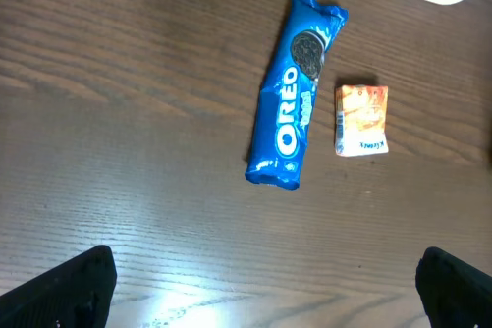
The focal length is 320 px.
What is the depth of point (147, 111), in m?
0.30
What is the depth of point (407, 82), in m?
0.38
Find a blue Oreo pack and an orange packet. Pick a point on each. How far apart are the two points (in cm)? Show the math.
Blue Oreo pack: at (315, 23), depth ≈ 30.8 cm
Orange packet: at (361, 100), depth ≈ 33.1 cm
Offset in the image plane ≈ 8.8 cm
Depth offset = 33.1 − 30.8 = 2.3 cm
Distance = √(offset in the image plane² + depth offset²) = √(8.8² + 2.3²) = 9.1 cm
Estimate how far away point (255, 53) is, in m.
0.32
